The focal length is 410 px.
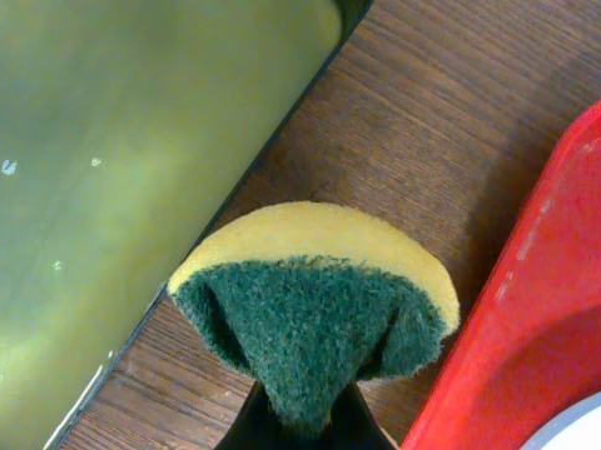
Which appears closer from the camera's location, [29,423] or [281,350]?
[281,350]

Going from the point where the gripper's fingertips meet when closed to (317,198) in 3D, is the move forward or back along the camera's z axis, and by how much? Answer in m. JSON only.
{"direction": "forward", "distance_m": 0.074}

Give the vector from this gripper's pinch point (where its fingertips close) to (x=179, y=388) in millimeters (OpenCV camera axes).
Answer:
(-51, 34, 74)

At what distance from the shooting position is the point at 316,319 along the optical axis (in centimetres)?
6.7

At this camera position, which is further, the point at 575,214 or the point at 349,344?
the point at 575,214

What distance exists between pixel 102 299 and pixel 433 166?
0.147 meters

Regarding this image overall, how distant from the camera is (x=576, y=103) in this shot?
167mm

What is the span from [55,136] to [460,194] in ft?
0.553

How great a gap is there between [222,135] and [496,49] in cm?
12.0

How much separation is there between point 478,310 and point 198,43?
0.516 feet

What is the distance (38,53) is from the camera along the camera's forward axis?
168 mm

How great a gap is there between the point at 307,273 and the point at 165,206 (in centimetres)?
11.7

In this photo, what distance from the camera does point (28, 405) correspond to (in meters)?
0.167

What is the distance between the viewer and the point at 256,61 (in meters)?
0.167

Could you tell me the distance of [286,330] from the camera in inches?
2.66

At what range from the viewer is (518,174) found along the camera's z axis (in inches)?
6.59

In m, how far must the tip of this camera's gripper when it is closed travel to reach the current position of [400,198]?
0.095

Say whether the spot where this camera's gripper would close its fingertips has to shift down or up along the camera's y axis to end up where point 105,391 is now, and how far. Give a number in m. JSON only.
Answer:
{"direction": "down", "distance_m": 0.036}

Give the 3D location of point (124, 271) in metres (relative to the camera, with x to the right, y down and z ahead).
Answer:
(-0.072, 0.019, 0.167)

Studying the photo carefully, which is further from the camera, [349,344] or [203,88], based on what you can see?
[203,88]

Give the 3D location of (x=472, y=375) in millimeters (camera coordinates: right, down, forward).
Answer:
(71, 62, 165)

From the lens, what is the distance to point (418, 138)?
0.169m

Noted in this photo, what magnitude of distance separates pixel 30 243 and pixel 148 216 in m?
0.050

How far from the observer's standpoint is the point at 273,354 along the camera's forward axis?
6.8cm

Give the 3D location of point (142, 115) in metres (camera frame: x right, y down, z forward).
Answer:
(-0.065, -0.045, 0.167)
